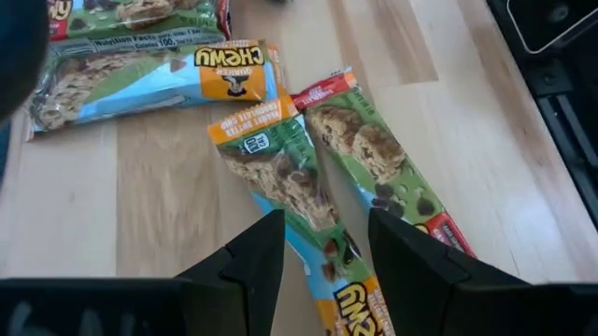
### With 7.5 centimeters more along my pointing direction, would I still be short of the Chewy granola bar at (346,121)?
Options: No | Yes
No

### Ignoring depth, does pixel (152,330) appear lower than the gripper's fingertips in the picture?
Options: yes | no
yes

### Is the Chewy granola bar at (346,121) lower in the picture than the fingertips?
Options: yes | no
no

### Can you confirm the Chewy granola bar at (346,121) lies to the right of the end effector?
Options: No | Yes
Yes

